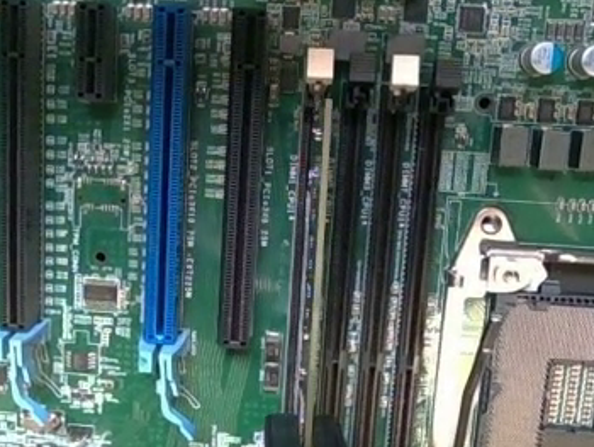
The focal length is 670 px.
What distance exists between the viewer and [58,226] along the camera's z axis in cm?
18.6

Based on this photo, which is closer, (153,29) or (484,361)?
(153,29)

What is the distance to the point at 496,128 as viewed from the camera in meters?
0.180

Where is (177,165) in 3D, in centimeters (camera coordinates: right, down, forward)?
(-3.2, -1.5, 17.3)

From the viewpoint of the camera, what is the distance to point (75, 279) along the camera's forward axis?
0.189 metres

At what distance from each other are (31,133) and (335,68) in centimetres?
8.4

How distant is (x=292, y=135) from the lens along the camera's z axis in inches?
7.13

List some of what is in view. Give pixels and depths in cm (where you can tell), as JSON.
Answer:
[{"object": "socket", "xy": [581, 373], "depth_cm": 19.5}, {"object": "white clip", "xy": [323, 68], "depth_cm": 16.0}, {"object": "ram", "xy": [319, 277]}]

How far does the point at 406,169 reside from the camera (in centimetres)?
18.3

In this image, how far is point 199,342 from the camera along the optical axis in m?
0.193

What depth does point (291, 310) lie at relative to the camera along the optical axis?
191mm

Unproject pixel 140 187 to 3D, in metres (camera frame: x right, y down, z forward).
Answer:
(-0.044, -0.010, 0.184)

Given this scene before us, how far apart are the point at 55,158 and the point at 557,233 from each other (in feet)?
0.459

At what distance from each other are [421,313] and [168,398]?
73mm

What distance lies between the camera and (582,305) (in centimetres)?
18.9

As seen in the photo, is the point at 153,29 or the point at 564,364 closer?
the point at 153,29
